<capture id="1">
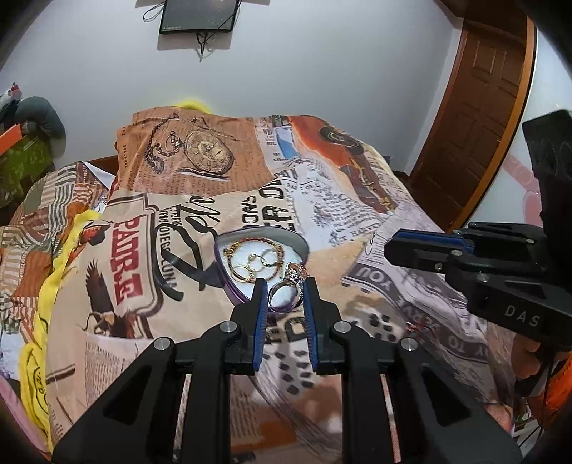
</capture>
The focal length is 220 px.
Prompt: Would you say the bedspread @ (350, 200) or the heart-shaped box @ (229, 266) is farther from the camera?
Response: The bedspread.

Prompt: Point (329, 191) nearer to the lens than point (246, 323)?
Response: No.

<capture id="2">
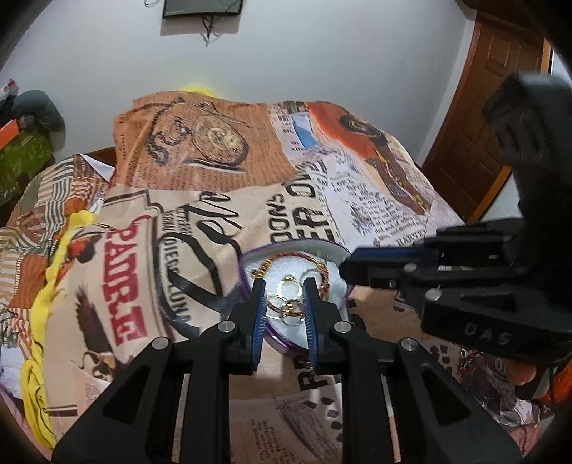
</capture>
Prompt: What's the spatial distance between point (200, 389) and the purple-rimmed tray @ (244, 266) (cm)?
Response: 12.2 cm.

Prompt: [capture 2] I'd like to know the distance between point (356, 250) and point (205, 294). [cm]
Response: 12.3 cm.

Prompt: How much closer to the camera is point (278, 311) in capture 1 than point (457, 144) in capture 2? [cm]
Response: 122.1 cm.

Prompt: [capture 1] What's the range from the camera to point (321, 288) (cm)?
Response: 23.9 cm.

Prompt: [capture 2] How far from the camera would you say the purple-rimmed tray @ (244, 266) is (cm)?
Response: 16.9 cm.

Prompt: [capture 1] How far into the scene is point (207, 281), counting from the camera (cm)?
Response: 21.8 cm.

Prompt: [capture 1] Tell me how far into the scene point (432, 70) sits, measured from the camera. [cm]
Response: 125.4 cm.

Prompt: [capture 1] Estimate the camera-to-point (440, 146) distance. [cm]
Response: 157.5 cm.

